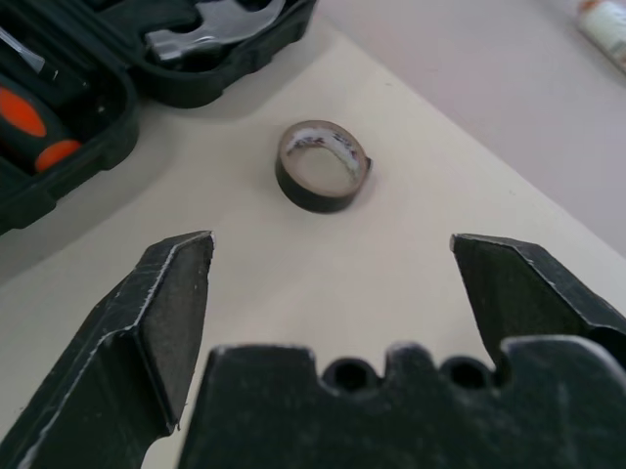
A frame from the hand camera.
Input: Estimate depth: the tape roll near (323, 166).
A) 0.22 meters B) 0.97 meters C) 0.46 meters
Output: A
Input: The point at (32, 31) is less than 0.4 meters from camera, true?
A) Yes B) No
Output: A
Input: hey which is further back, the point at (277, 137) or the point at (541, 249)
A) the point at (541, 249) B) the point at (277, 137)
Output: B
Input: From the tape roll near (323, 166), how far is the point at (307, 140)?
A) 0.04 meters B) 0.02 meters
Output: B
